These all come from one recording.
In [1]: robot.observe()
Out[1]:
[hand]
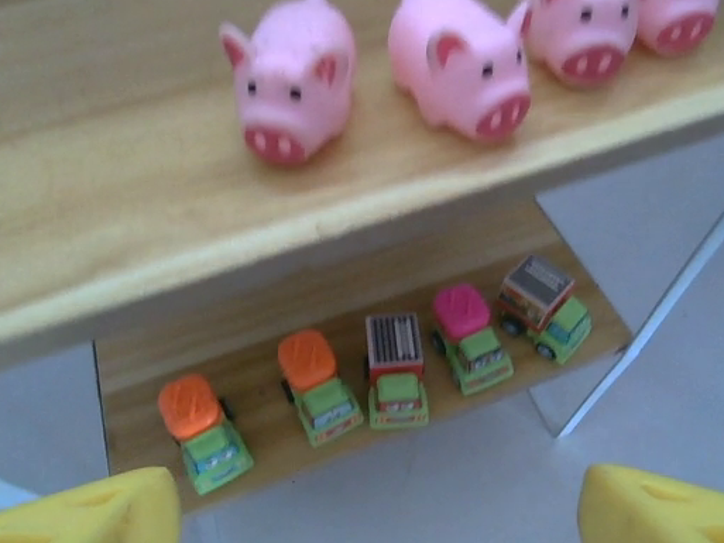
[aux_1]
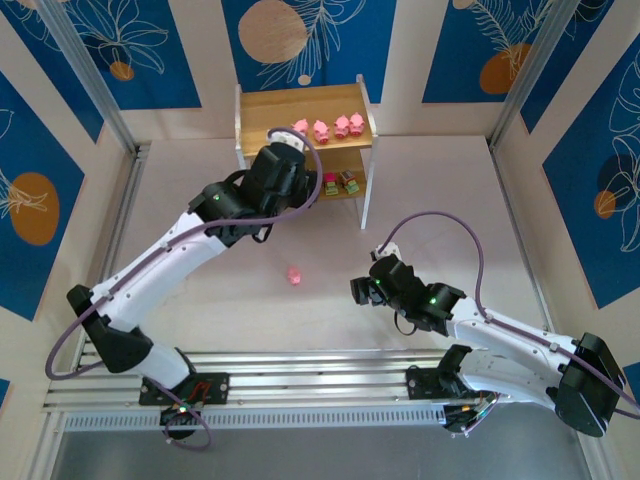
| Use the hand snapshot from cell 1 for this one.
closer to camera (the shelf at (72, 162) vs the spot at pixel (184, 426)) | the shelf at (72, 162) |
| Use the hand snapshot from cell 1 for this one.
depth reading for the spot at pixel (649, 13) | 6.5in |
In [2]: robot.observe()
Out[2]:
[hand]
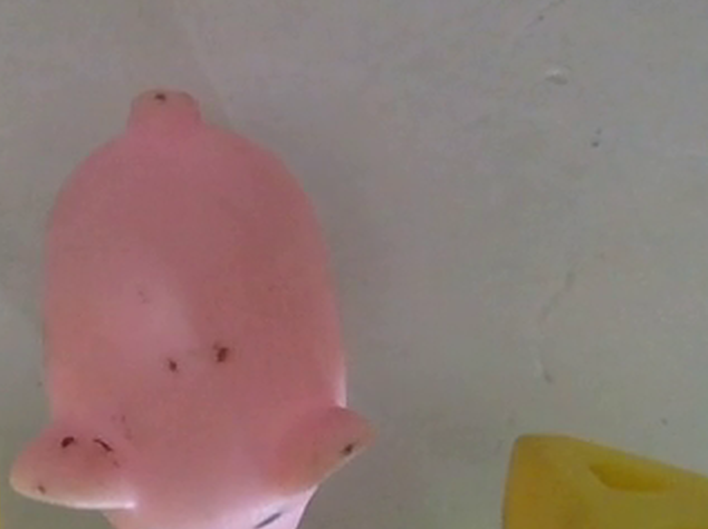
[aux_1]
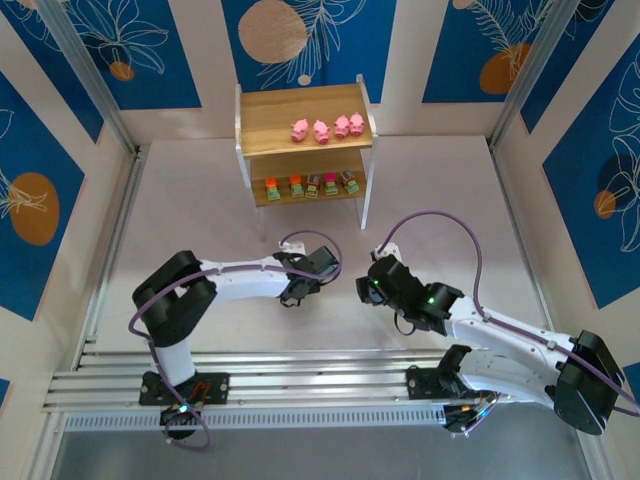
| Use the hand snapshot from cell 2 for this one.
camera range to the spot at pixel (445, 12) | 4.3in |
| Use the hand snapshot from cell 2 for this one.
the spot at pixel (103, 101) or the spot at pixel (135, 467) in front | the spot at pixel (135, 467) |
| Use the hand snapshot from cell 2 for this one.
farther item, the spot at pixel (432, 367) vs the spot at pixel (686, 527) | the spot at pixel (432, 367) |
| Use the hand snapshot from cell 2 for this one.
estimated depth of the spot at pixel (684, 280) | 4.5in |
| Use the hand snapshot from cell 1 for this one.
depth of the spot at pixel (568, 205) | 22.7in |
